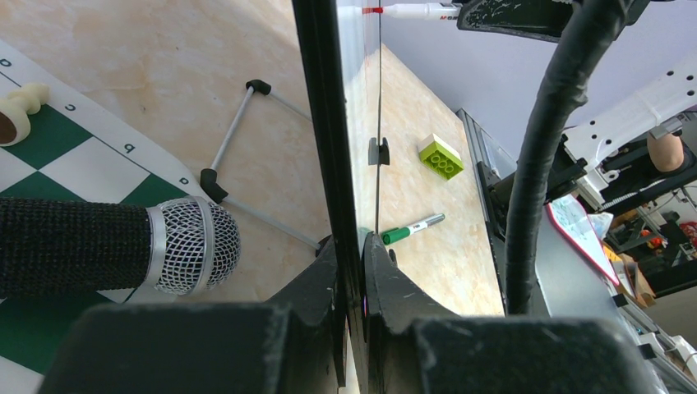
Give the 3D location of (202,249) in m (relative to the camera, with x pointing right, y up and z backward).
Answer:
(-0.072, -0.025, -0.167)

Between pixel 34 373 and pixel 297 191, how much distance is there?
27.7 cm

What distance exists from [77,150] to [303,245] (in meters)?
0.155

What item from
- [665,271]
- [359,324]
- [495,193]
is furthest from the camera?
[665,271]

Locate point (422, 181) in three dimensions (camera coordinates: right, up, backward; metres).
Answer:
(0.093, 0.021, -0.492)

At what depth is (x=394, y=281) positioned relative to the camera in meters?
0.095

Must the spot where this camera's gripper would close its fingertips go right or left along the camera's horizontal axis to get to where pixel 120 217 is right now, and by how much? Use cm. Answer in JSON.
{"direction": "left", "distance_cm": 10.2}

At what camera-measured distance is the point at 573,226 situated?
946mm

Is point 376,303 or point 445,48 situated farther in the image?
point 445,48

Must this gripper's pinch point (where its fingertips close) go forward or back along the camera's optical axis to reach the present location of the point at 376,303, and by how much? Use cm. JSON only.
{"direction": "back", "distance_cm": 6.9}

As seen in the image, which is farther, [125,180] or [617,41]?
[617,41]

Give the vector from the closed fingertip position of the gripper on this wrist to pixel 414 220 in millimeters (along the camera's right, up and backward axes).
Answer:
(71, -8, -272)

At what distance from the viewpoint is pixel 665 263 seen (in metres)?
4.500

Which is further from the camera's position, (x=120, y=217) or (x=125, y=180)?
(x=125, y=180)

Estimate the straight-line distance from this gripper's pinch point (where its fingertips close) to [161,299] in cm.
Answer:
11.3

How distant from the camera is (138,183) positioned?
0.686 feet

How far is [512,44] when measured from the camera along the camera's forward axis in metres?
0.767

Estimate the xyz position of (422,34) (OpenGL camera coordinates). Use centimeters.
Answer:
(14.7, 35.3, -76.9)

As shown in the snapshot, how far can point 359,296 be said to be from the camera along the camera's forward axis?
10.5cm

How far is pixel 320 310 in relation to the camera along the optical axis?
7.4cm

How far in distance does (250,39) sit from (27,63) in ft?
0.708

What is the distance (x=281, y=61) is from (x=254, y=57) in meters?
0.040

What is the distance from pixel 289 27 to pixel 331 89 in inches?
18.05

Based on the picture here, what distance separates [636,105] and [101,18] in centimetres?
62.4

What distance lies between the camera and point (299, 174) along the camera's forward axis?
320mm

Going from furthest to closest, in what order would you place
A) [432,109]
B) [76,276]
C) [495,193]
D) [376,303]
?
[432,109]
[495,193]
[76,276]
[376,303]

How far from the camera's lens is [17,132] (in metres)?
0.167
